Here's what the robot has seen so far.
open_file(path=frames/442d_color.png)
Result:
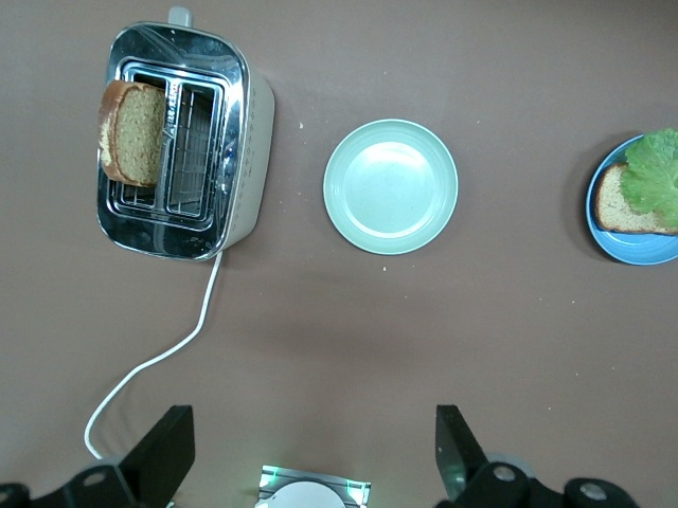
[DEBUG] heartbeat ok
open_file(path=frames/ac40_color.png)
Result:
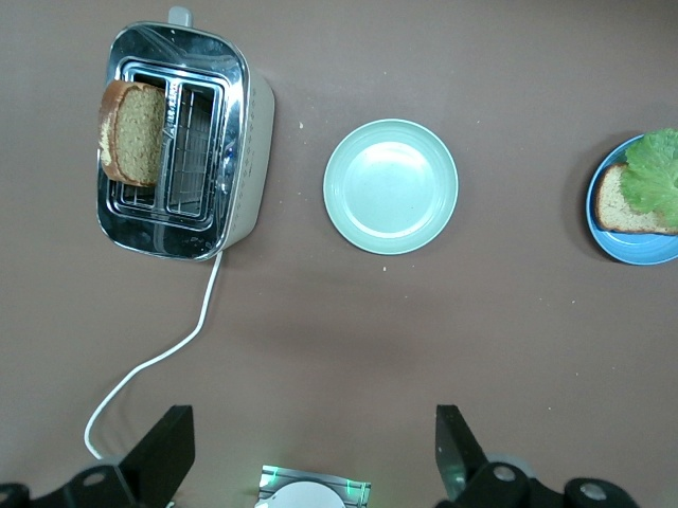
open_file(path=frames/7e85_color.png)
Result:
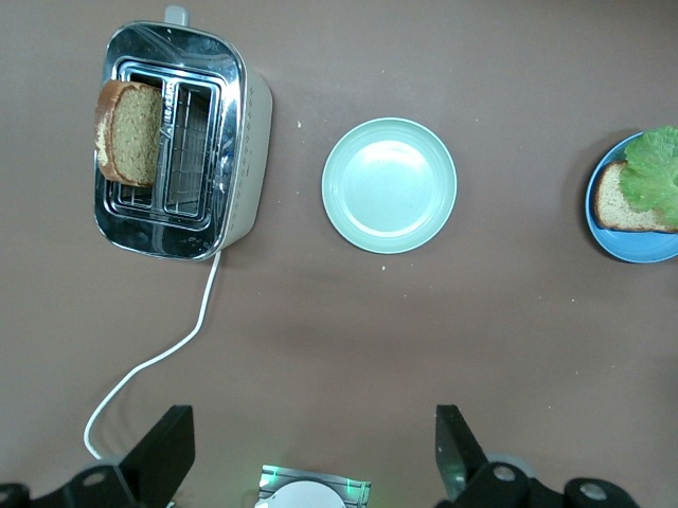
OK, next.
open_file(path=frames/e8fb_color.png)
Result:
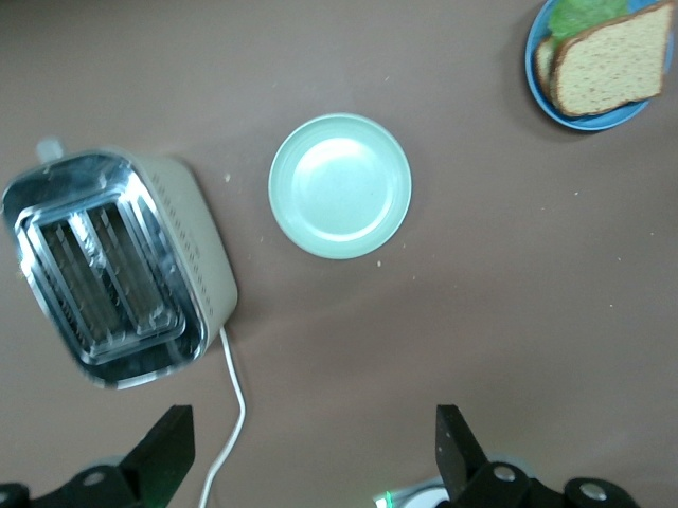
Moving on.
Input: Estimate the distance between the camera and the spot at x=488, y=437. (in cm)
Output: Around 68.2 cm
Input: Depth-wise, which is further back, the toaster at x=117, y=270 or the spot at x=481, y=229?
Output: The spot at x=481, y=229
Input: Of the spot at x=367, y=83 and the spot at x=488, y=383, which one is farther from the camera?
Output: The spot at x=488, y=383
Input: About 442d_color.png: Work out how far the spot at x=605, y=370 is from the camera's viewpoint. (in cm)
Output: Around 68.3 cm
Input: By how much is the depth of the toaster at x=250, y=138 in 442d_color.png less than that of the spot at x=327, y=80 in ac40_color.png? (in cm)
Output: 11.9 cm
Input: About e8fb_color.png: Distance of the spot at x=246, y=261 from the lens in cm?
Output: Around 60.8 cm
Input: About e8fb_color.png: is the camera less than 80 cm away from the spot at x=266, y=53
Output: Yes
